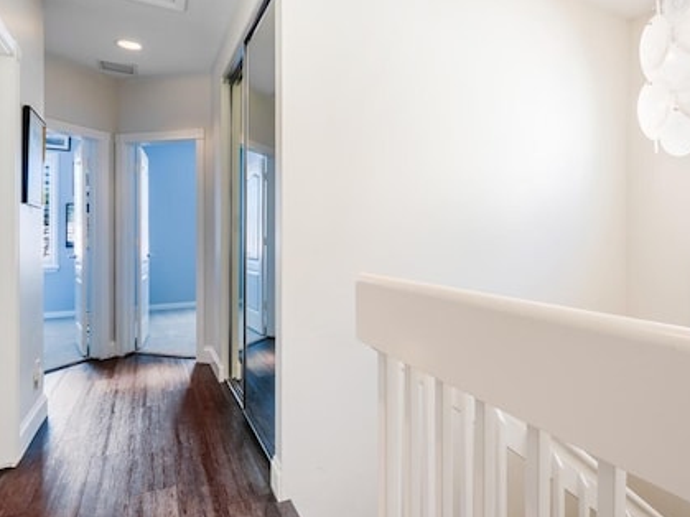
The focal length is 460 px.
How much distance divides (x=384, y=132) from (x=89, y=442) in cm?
231

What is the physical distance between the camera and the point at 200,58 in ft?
13.3

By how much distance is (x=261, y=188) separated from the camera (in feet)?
8.64

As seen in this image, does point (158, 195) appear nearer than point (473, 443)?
No

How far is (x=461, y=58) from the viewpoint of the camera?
238cm

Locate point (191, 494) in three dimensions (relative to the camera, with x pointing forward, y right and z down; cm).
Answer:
(215, -66, 105)

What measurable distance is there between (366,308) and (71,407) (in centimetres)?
312

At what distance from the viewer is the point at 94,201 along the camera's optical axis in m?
4.44

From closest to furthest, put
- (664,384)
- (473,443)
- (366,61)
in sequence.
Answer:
(664,384), (473,443), (366,61)

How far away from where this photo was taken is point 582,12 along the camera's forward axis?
2767 mm

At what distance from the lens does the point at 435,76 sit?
2.31 m

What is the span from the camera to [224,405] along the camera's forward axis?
10.8 feet

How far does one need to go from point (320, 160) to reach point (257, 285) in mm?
1001

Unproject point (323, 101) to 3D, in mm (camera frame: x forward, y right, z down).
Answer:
(2090, -78, -696)

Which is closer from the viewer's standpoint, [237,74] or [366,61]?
[366,61]

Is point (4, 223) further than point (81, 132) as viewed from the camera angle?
No

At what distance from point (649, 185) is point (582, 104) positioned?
0.73 metres

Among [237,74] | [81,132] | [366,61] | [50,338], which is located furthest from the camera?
[50,338]

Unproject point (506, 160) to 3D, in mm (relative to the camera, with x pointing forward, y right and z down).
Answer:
(2507, 925, -557)

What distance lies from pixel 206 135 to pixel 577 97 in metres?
3.12

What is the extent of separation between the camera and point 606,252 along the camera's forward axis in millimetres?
2898

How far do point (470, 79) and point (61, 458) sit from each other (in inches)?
113

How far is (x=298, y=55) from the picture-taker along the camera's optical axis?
2047 millimetres
